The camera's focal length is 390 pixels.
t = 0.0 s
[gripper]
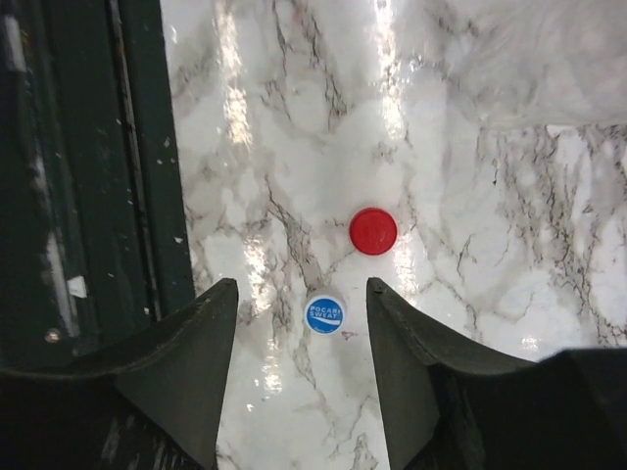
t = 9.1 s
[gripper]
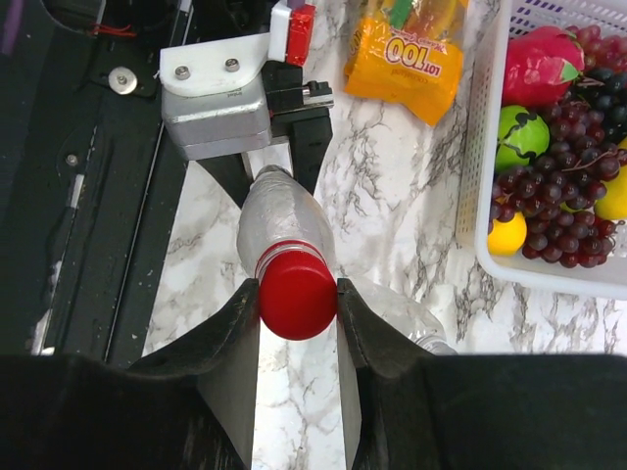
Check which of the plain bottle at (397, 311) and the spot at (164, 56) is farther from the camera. plain bottle at (397, 311)
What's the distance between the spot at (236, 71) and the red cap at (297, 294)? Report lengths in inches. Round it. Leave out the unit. 4
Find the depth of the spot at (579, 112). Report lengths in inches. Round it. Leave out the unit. 17
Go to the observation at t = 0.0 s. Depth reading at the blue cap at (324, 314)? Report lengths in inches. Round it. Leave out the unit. 10
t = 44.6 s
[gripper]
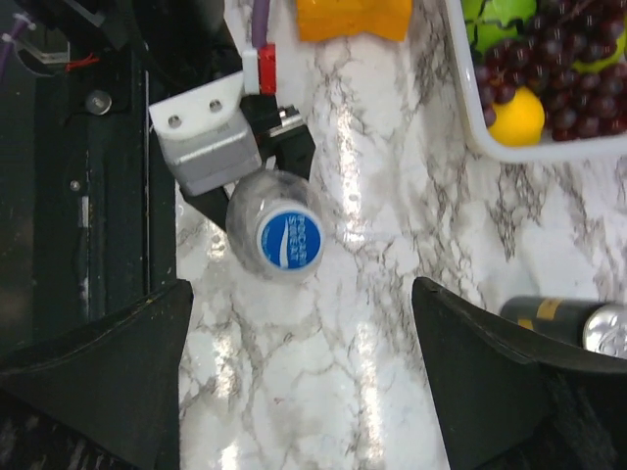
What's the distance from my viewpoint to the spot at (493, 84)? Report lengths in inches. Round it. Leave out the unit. 14
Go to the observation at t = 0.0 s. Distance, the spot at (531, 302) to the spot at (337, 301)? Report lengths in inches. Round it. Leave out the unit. 5
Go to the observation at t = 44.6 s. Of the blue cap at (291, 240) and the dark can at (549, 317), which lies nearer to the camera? blue cap
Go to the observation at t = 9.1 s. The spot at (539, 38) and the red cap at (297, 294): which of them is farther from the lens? spot at (539, 38)
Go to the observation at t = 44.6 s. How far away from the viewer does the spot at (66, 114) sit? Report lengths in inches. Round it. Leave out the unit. 18
